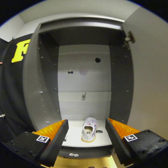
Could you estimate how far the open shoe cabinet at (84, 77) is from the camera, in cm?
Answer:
approximately 46.6cm
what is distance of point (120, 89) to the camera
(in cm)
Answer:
approximately 33.8cm
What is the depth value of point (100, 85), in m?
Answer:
approximately 0.471m
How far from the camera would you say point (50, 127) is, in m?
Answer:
approximately 0.096m
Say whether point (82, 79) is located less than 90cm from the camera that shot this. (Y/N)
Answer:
Y
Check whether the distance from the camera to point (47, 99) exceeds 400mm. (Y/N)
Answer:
N
